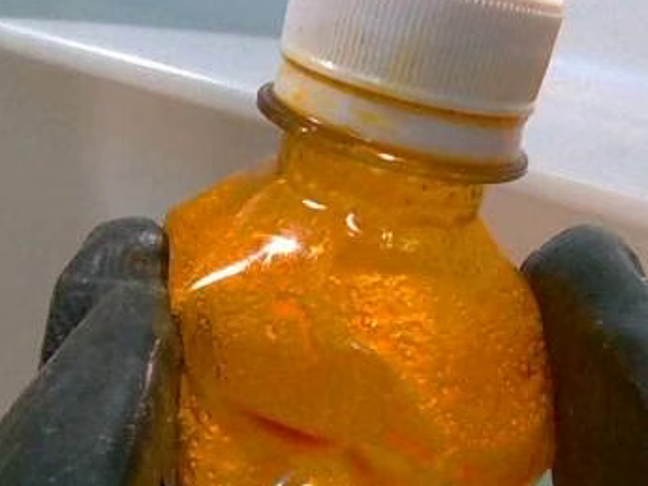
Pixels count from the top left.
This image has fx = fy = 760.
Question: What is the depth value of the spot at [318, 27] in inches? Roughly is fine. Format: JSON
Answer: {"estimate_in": 3}

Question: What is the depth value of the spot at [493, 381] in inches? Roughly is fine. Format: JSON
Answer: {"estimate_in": 3}

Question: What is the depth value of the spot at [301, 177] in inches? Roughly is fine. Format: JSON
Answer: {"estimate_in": 3}

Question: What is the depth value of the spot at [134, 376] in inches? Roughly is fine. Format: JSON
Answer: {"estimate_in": 3}

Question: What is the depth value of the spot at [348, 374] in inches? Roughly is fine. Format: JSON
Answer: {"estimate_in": 3}

